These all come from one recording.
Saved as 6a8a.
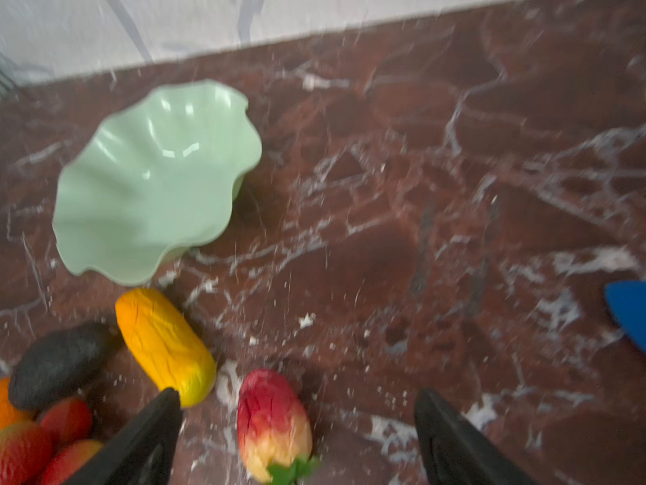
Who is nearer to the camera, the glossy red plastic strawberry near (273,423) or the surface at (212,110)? glossy red plastic strawberry near (273,423)
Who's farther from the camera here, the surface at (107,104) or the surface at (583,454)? surface at (107,104)
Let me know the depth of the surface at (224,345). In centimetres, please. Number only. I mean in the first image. 24.1
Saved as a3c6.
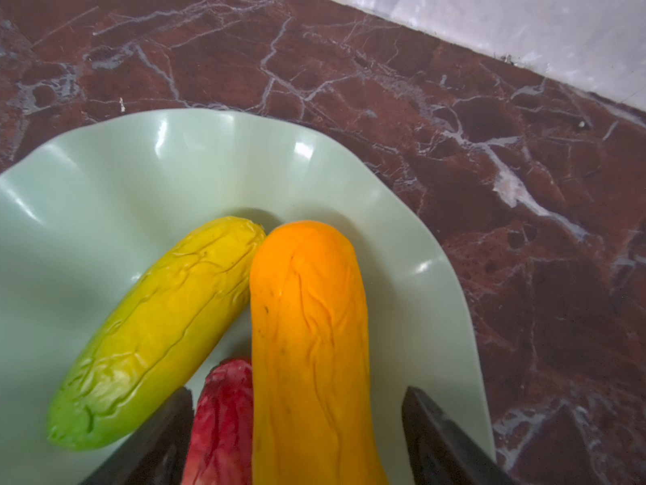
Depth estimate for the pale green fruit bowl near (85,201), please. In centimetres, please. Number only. 11.9
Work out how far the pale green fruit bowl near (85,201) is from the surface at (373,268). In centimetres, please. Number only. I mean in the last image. 13.8
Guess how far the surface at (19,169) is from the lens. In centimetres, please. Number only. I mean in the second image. 10.5
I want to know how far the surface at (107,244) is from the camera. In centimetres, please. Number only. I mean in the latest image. 13.1
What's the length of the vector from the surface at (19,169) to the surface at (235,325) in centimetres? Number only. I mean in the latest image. 11.9
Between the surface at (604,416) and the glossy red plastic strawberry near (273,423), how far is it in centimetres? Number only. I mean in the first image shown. 21.0
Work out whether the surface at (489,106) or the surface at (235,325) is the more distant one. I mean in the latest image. surface at (489,106)
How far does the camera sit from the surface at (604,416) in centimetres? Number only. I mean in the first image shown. 19.2
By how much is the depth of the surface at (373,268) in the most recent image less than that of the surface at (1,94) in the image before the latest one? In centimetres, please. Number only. 41.8
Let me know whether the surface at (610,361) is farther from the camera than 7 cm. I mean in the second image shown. yes
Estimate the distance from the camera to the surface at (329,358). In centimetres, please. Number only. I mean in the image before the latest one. 22.5
